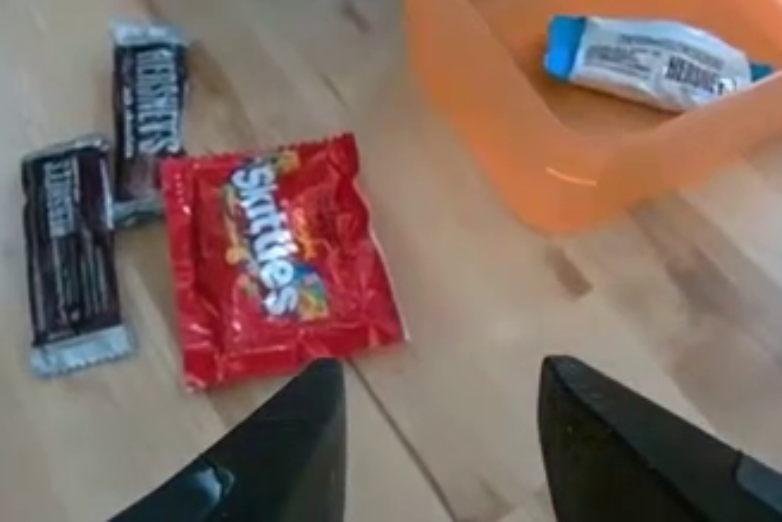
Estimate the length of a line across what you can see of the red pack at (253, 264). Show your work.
True size ≈ 6.8 cm
Edges: (175, 275), (378, 247)
Size in pixels = √((378 - 175)² + (275 - 247)²) = 205 px
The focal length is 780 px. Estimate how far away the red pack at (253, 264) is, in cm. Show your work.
Distance = focal length × true size / size in pixels = 780 × 6.8 / 205 = 25.9 cm
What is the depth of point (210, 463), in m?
0.073
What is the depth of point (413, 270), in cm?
27.0
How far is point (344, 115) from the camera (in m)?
0.301
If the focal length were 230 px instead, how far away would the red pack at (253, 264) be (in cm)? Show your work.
Distance = focal length × true size / size in pixels = 230 × 6.8 / 205 = 7.6 cm
